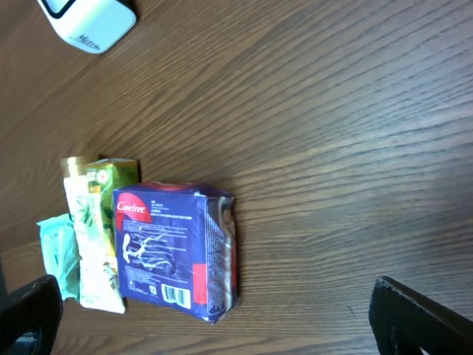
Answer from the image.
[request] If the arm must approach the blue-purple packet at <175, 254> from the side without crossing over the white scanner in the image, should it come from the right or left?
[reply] right
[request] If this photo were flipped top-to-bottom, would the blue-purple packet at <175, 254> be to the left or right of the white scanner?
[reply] right
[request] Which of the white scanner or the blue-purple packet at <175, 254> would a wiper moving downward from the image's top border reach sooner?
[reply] the white scanner
